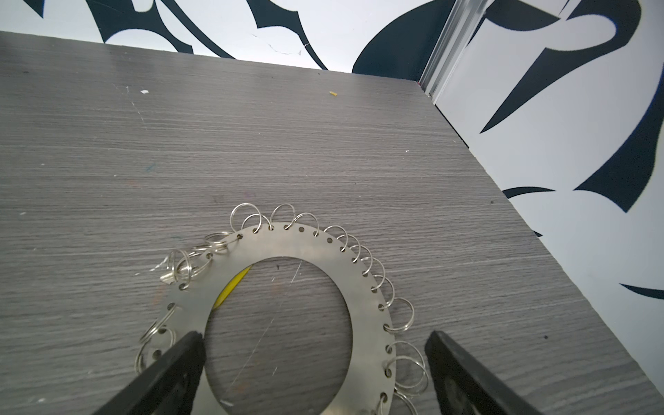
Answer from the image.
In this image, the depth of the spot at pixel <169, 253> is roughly 0.159 m.
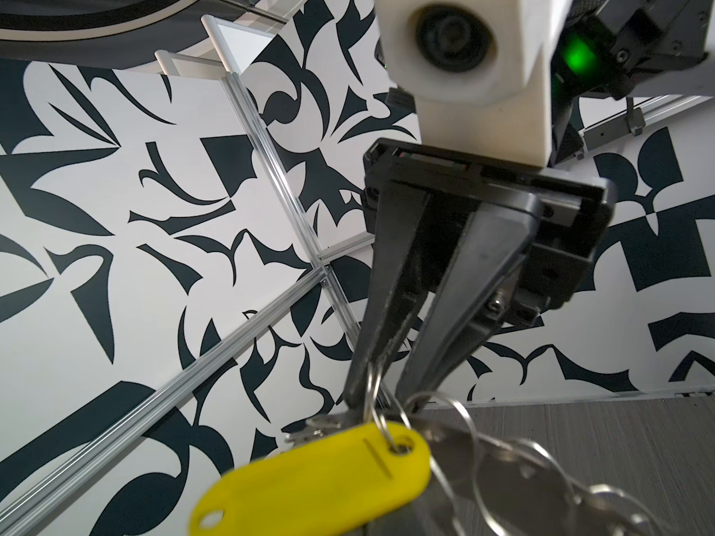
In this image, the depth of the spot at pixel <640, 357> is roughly 0.604 m.
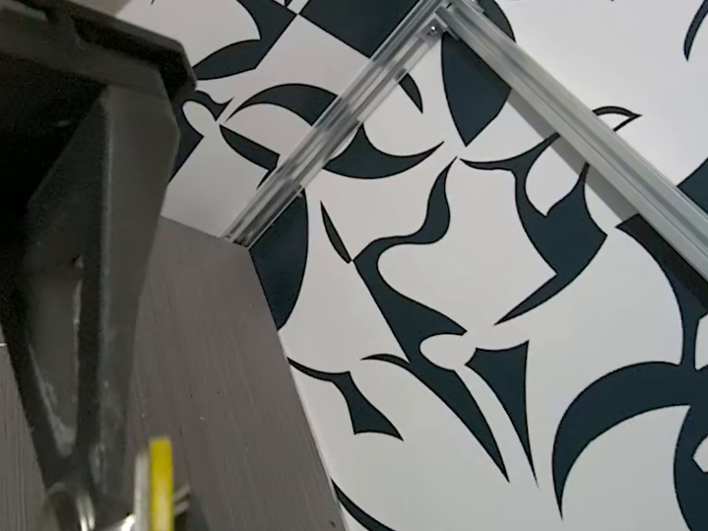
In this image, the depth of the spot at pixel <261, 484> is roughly 0.684 m.
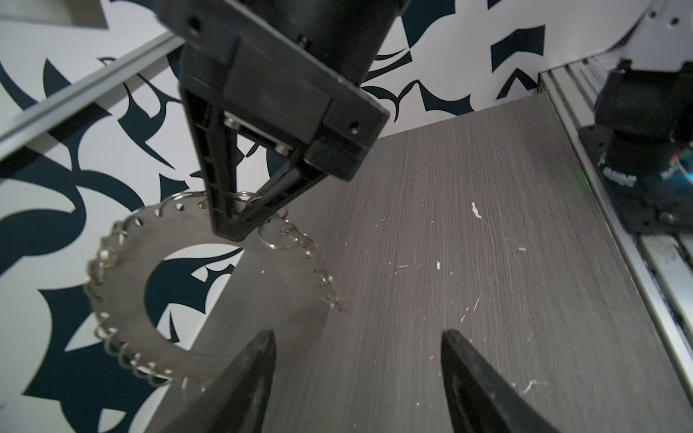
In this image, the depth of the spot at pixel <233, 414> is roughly 0.068 m.
